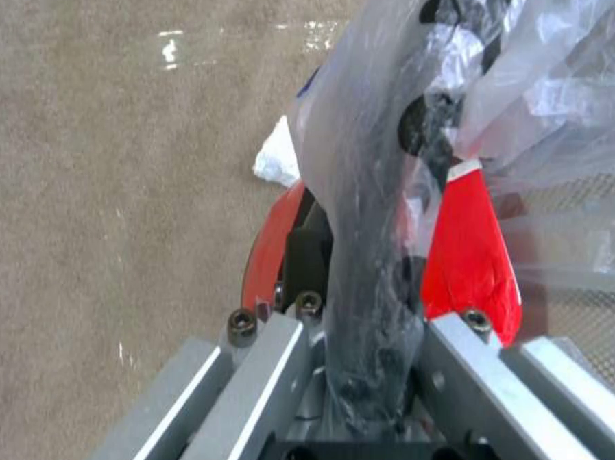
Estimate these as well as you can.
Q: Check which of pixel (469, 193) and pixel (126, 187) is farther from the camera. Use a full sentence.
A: Between pixel (469, 193) and pixel (126, 187), the one lying at greater depth is pixel (126, 187).
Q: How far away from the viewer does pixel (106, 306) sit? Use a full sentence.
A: By my estimate, pixel (106, 306) is 40.8 centimetres from the camera.
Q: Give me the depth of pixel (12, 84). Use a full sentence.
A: By my estimate, pixel (12, 84) is 39.9 centimetres from the camera.
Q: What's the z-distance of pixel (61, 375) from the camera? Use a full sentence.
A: Pixel (61, 375) is at a depth of 38.1 centimetres.
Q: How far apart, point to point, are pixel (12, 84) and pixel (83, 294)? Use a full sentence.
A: Going straight from pixel (12, 84) to pixel (83, 294) covers 21.2 centimetres.
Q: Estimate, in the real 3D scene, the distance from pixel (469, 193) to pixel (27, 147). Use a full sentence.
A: The direct distance between pixel (469, 193) and pixel (27, 147) works out to 48.3 centimetres.
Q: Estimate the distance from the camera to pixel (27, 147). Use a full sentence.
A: The range from the camera to pixel (27, 147) is 39.7 centimetres.
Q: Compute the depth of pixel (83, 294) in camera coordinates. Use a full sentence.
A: The camera is separated from pixel (83, 294) by 40.0 centimetres.
